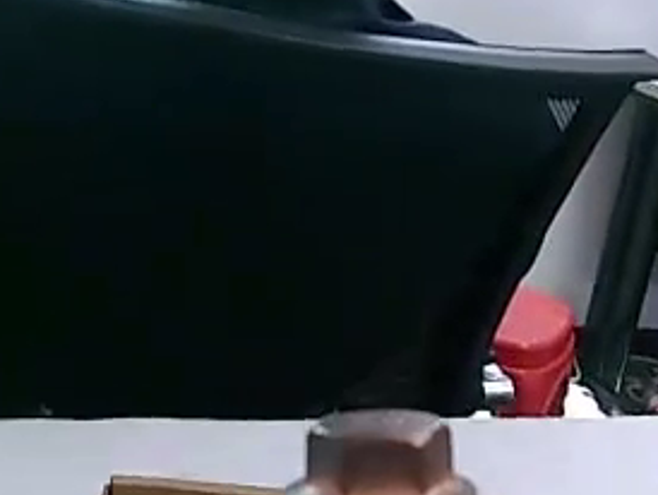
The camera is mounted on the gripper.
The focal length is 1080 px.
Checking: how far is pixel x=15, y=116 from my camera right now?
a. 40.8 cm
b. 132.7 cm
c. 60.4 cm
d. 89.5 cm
c.
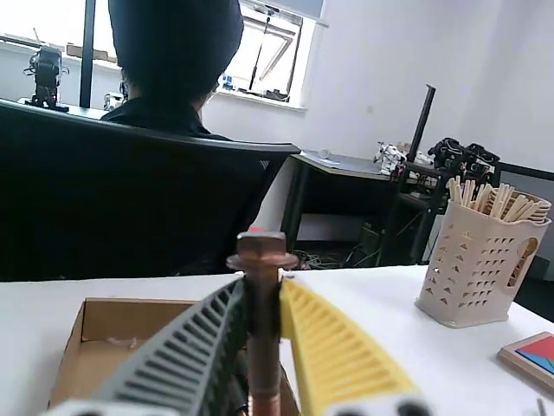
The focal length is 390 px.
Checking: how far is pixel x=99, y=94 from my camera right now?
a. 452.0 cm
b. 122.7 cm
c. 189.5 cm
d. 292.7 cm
c.
